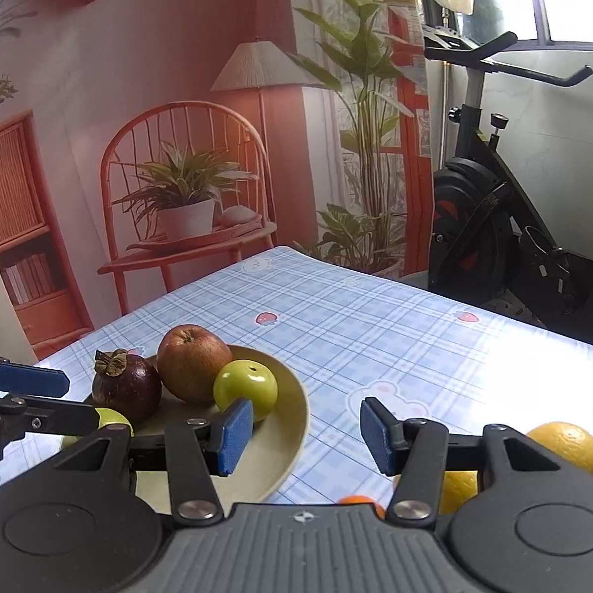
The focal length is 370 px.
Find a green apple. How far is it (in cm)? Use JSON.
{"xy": [242, 379], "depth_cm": 25.1}
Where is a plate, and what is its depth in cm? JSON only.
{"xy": [270, 457], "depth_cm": 23.4}
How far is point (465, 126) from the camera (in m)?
0.929
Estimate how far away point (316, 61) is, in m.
0.771
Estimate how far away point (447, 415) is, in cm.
25.7
